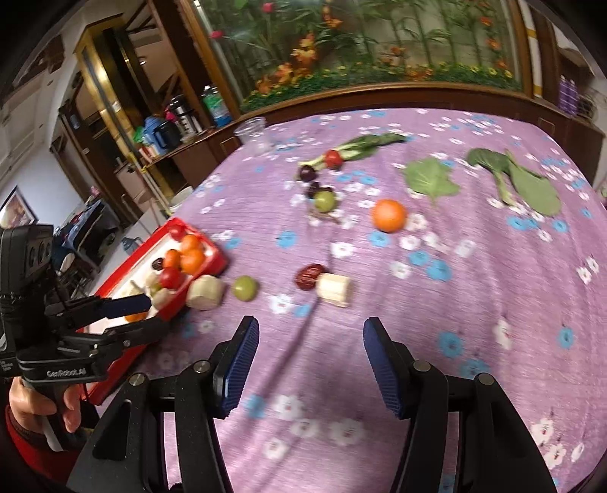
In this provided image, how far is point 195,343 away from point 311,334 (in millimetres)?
129

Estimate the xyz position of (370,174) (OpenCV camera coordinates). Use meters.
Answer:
(0.089, -0.128, 0.320)

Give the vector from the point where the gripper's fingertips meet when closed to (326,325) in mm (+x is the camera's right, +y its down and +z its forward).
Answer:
(13, 18, 62)

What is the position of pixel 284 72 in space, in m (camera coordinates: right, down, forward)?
(-0.143, -1.062, 0.989)

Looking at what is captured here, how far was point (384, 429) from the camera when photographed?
0.123 metres

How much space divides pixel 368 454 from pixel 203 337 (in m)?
0.192

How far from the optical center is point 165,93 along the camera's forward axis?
1397 mm

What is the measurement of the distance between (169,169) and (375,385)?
2.327 metres

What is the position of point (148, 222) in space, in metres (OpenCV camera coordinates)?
(-2.156, -0.515, 2.563)

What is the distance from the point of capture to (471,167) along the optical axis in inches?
10.64

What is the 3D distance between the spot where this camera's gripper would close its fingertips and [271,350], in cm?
8.1

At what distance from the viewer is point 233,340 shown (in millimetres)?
93

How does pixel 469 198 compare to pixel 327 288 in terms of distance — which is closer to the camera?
pixel 327 288

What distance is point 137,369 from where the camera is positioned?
210 millimetres

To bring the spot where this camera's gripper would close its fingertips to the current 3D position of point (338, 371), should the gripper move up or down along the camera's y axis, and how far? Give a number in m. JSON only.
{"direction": "down", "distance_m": 0.047}

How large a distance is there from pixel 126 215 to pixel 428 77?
390.4cm

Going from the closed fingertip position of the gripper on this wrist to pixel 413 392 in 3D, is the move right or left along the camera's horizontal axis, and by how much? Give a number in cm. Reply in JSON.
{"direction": "right", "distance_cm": 3.4}

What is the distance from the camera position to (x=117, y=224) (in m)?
2.871

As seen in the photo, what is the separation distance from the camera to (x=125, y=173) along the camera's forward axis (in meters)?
3.271

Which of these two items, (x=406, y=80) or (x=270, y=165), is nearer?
(x=270, y=165)

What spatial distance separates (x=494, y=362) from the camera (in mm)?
119

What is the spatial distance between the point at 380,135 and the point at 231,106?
1.292 meters

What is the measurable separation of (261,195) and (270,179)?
0.155 ft

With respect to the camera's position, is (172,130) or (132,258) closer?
(132,258)

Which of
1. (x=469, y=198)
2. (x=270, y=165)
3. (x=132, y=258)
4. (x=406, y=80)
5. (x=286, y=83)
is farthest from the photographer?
(x=286, y=83)

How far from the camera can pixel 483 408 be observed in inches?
1.88

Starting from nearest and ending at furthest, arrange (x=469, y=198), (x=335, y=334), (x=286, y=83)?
(x=335, y=334), (x=469, y=198), (x=286, y=83)
